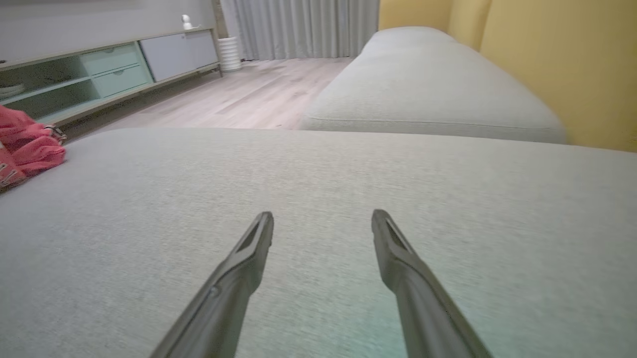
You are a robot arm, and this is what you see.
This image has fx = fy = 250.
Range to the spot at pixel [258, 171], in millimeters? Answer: Depth: 270 millimeters.
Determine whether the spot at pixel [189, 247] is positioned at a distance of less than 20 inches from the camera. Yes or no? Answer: Yes.
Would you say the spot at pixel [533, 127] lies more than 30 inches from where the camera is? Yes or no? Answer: No.
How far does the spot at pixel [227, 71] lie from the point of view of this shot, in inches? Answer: Roughly 120.5 inches from the viewpoint.
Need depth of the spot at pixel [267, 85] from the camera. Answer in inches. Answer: Looks like 90.1 inches.
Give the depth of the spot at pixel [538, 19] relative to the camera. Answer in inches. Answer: It's roughly 25.8 inches from the lens.
